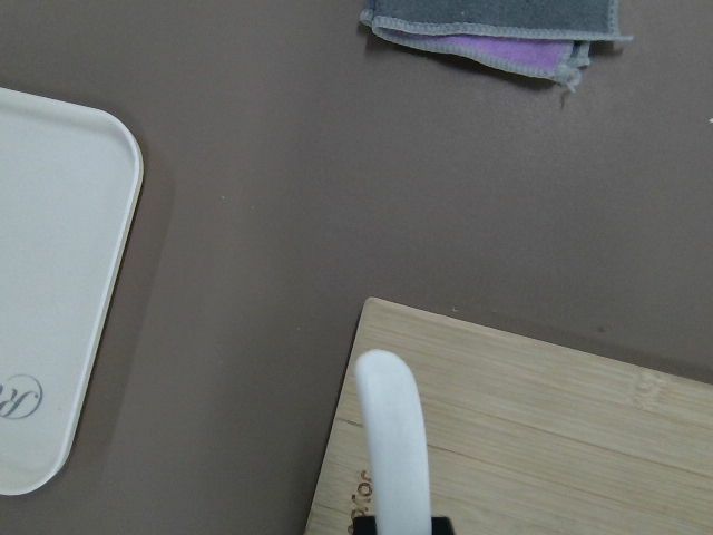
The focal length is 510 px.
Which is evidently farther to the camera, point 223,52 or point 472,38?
point 223,52

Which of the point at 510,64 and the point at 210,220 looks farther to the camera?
the point at 210,220

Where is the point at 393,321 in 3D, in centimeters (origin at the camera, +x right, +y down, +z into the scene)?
(1.8, 2.8, 26.3)

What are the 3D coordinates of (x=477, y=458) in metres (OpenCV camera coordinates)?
(0.059, 0.095, 0.254)

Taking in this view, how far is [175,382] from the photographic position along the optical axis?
11.41 inches

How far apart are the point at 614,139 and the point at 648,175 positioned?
1.01 inches

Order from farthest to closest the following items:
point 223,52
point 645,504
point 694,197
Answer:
point 223,52
point 694,197
point 645,504

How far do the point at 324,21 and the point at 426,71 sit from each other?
6.5cm

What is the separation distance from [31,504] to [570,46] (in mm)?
392

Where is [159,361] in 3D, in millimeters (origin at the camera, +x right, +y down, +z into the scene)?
(-112, 54, 291)

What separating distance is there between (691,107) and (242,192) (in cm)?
24.4

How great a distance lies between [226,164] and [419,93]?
11.5 centimetres

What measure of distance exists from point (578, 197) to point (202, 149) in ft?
0.686

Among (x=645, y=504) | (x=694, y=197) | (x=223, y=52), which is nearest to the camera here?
(x=645, y=504)

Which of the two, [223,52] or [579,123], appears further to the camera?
[223,52]

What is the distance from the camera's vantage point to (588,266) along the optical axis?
0.269 meters

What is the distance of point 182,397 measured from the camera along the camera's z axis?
28.9cm

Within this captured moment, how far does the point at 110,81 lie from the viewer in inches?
11.94

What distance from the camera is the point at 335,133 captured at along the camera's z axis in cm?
28.8

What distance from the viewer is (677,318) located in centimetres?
26.3

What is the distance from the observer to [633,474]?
24.6 centimetres

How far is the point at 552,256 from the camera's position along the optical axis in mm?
271

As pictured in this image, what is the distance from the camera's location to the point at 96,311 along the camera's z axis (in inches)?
11.61
